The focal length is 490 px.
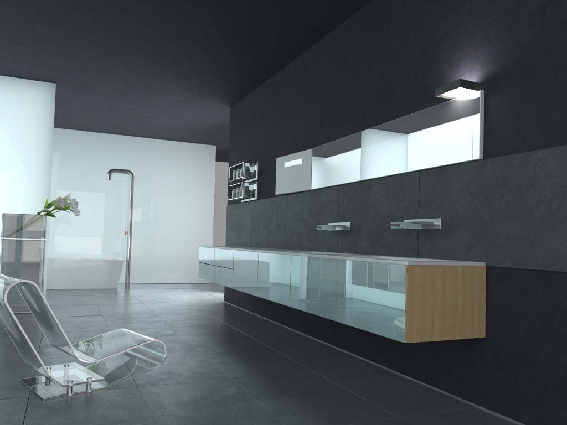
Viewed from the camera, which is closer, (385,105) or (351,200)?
(385,105)

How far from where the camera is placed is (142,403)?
3.53 m

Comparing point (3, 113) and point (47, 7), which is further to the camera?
point (3, 113)

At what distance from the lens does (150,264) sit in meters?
12.7

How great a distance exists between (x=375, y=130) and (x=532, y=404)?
9.37ft

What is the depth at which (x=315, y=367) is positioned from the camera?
4683 mm

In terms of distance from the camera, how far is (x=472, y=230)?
149 inches

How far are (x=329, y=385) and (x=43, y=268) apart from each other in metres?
5.40

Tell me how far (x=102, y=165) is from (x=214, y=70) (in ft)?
19.5

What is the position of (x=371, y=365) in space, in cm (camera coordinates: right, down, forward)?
(87, 140, 483)

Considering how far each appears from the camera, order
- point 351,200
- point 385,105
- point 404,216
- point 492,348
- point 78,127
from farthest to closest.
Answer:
1. point 78,127
2. point 351,200
3. point 385,105
4. point 404,216
5. point 492,348

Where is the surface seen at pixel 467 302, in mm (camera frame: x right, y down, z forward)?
(1336, 577, 3572)

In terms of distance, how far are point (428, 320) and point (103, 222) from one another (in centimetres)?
1041

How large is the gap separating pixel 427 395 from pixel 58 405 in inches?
108

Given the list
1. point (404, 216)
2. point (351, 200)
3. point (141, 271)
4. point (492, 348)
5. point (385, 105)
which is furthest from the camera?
point (141, 271)

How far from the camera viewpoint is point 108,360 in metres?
4.44

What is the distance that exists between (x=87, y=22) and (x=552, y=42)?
203 inches

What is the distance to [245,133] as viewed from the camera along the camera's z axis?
28.9 ft

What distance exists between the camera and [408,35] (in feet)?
15.2

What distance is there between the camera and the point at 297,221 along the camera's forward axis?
6622 millimetres

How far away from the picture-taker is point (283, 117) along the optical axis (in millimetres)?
7262

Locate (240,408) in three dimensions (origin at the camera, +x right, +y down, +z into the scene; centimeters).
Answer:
(-30, 132, 348)
